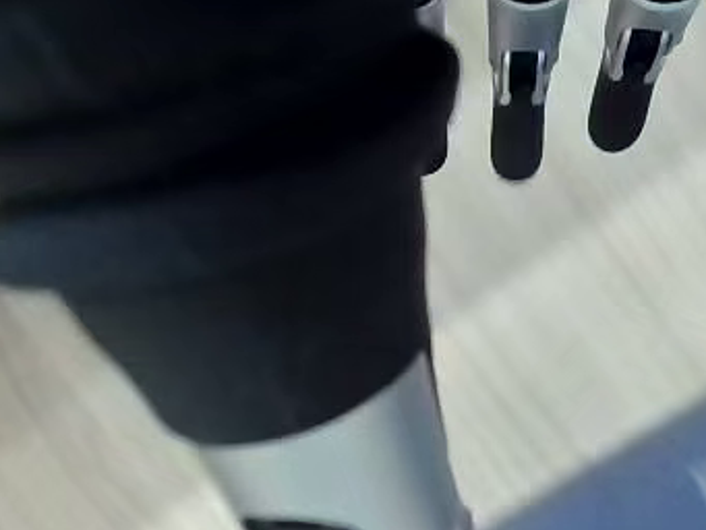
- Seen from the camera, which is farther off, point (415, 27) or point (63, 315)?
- Point (63, 315).
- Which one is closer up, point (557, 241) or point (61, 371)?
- Point (557, 241).
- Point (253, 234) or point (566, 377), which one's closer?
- Point (253, 234).
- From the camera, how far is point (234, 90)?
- 1.9 inches.
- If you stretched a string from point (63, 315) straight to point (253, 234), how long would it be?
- 13.8 inches.
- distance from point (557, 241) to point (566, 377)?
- 2.9 inches.
